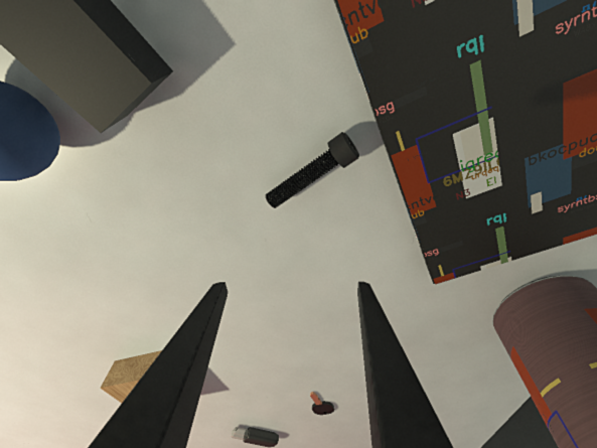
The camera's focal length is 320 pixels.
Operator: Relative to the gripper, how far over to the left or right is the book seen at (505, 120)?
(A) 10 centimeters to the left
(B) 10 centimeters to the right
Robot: (B)
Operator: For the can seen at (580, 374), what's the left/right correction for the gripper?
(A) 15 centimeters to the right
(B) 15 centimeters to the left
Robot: (A)
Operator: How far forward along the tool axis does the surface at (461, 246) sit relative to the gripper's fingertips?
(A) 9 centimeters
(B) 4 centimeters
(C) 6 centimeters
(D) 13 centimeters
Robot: (A)
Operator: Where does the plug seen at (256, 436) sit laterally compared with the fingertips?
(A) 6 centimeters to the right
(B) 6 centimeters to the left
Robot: (B)
